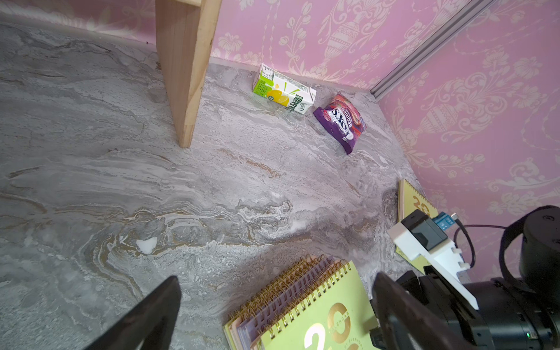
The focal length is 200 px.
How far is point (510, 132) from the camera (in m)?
0.515
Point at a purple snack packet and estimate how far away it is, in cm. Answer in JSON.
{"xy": [341, 119], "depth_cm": 48.5}
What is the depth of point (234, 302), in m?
0.258
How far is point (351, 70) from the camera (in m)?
0.634
